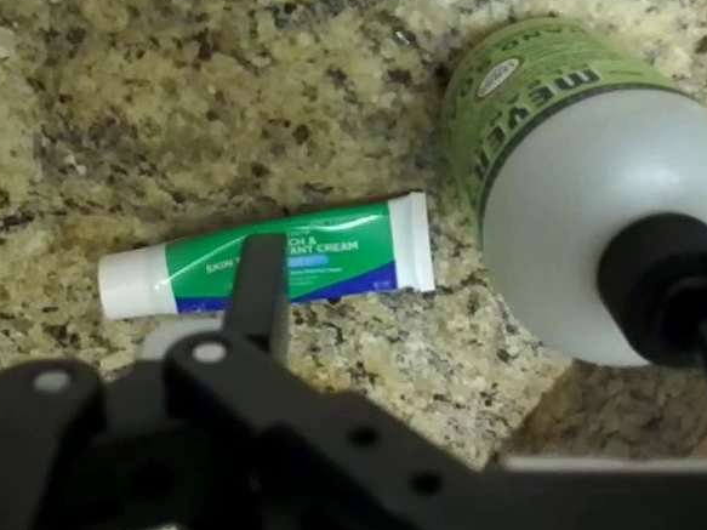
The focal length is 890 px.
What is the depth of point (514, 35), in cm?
27.5
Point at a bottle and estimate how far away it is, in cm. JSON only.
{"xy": [614, 182], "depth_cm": 18.8}
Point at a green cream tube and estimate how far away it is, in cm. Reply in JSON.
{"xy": [360, 251], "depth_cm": 31.2}
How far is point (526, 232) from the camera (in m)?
0.199
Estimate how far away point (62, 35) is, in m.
0.295
